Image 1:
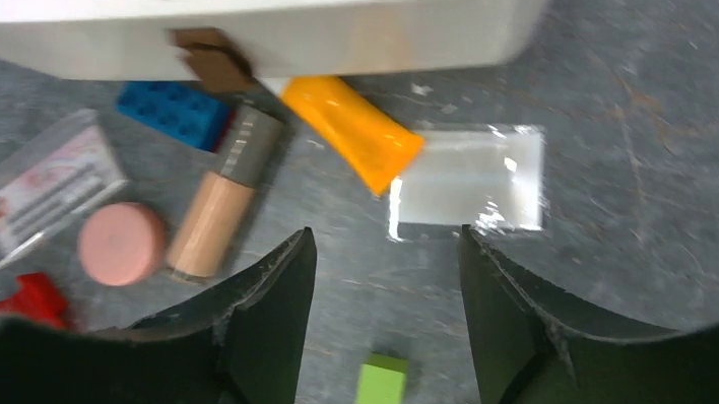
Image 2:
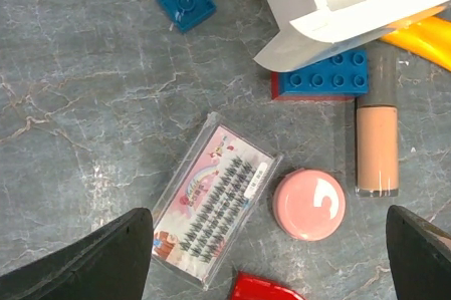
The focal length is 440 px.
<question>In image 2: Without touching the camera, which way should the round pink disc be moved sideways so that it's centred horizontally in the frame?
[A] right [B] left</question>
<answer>B</answer>
